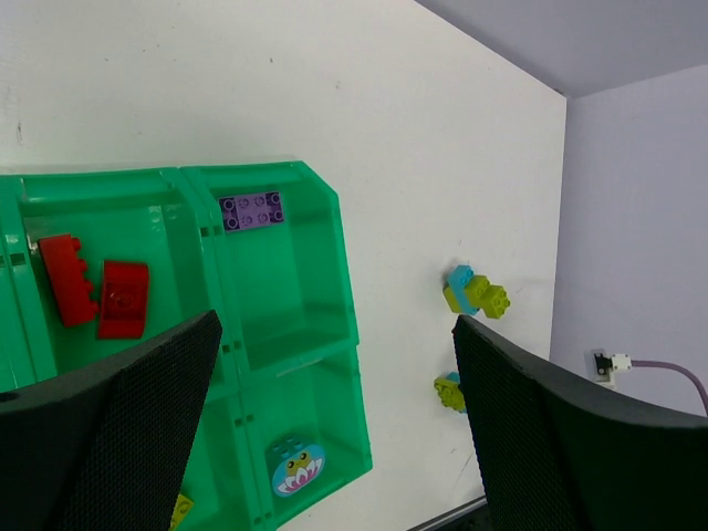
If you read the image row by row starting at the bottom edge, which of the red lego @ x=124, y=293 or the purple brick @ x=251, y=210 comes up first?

the red lego

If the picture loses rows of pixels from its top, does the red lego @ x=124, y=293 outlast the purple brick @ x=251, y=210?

yes

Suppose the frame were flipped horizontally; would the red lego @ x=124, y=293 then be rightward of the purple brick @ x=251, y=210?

yes

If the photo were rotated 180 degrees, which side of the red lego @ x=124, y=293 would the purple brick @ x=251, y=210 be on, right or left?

left

